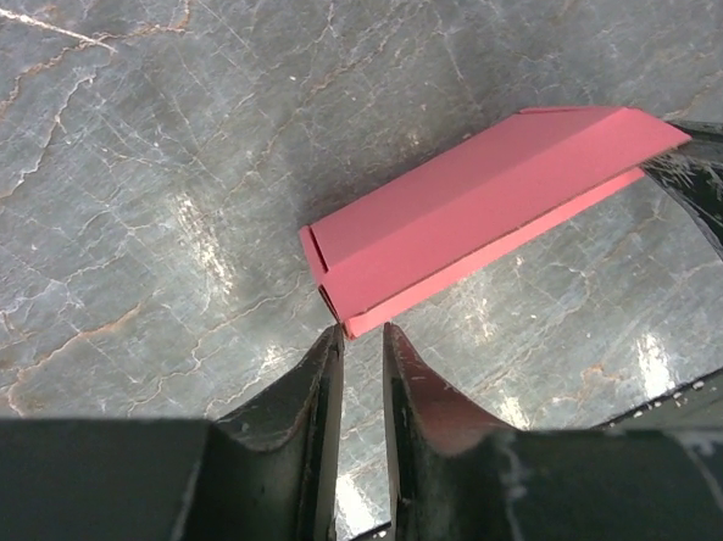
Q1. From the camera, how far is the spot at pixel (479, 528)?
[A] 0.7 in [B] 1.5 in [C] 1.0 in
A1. B

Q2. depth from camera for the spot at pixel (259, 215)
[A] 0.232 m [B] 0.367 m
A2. A

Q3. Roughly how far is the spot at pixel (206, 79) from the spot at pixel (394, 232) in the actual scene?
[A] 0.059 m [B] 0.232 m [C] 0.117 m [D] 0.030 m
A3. C

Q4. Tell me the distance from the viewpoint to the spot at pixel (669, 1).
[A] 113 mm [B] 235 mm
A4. B

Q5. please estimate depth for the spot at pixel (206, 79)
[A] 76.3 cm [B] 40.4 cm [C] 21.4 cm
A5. C

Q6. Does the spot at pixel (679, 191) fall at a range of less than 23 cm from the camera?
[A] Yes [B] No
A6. A

